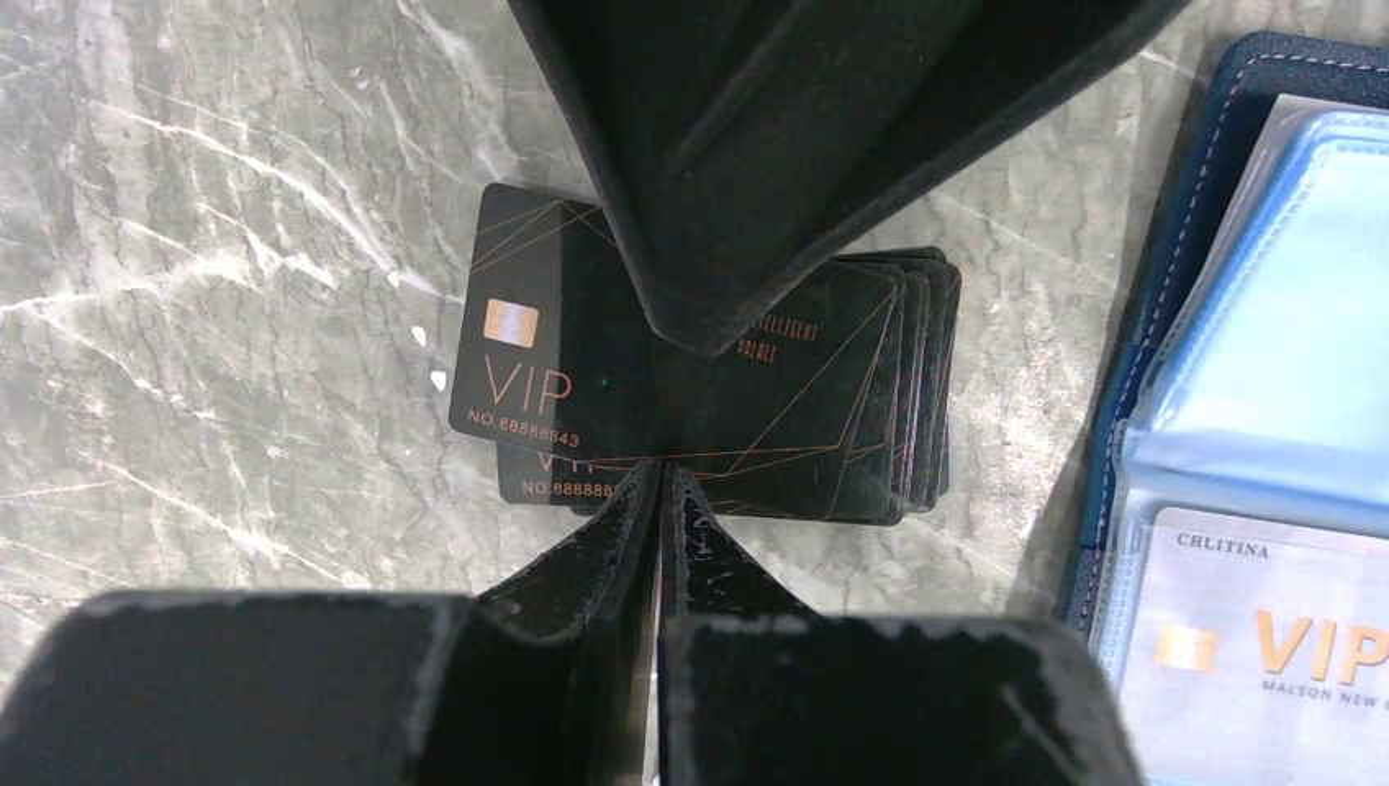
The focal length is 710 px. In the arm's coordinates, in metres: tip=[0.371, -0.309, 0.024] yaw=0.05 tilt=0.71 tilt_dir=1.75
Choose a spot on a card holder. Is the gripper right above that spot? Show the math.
Card holder: pixel (1160, 433)
Where the gripper would land: (671, 466)
Error right in the image ≈ 0.099 m
Error up in the image ≈ 0.013 m
Image right, in the arm's axes = (cos(yaw), sin(yaw)) = (cos(0.05), sin(0.05)) = (0.999, 0.050)
Image up, in the arm's axes = (-sin(yaw), cos(yaw)) = (-0.050, 0.999)
Move = error right × image right + error up × image up = 0.099 × (0.999, 0.050) + 0.013 × (-0.050, 0.999) = (0.098, 0.018) m
New position = tip + move = (0.371, -0.309) + (0.098, 0.018) = (0.469, -0.291) m
Distance to move = √(0.098² + 0.018²) = 0.100 m
Lined up (within 0.02 m)? 0.100 ≥ 0.02, so no
